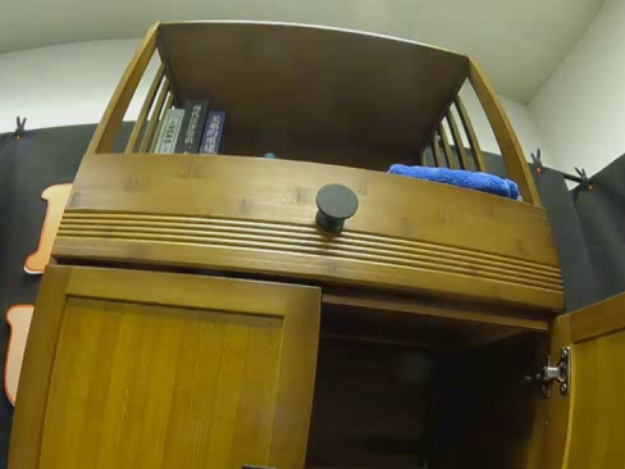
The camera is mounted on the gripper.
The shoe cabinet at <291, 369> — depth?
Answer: 30.4 cm.
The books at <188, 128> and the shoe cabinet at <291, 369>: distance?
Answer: 48.5 cm.
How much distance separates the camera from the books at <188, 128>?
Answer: 62.5 cm.
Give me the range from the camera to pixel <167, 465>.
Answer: 24.9 cm.
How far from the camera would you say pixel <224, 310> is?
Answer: 31.8 cm.
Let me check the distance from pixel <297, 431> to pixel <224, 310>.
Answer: 12.4 cm.
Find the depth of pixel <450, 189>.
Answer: 42.8 cm.
